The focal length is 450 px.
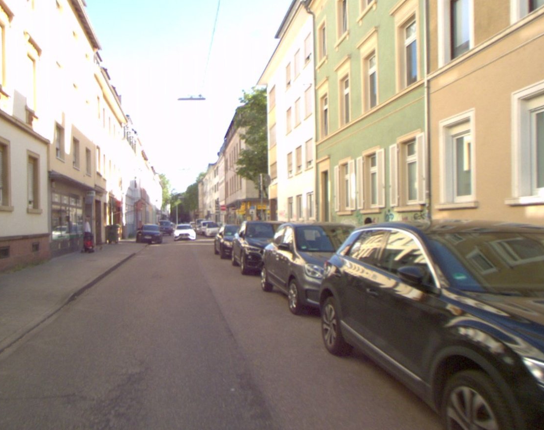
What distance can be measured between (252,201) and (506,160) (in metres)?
36.0

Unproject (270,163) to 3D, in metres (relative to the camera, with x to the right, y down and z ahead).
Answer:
(-0.43, -3.68, 32.93)

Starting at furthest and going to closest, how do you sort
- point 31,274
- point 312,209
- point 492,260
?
point 312,209 → point 31,274 → point 492,260

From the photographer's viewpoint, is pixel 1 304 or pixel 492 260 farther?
pixel 1 304

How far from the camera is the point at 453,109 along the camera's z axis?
1183 centimetres

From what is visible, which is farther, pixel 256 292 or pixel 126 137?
pixel 126 137

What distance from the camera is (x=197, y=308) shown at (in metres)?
8.42

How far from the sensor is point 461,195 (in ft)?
40.1

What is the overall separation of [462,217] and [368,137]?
230 inches

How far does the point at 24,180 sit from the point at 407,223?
38.8 feet

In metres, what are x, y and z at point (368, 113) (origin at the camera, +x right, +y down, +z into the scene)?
(3.08, -3.50, 16.85)

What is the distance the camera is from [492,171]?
10583 mm

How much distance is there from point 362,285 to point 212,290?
21.8 feet

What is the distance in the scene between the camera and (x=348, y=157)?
18.4 metres

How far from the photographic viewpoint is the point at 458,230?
11.6 metres

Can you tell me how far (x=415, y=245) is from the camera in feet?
13.5

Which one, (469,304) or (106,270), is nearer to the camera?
(469,304)

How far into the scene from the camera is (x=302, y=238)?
8.35 metres

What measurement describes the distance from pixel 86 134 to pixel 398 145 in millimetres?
16021

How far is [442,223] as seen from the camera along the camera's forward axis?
1228 cm

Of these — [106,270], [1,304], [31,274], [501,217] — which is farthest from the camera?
[106,270]

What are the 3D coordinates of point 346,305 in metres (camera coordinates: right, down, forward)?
(0.68, 0.92, 4.78)

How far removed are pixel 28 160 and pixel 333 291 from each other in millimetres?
12596
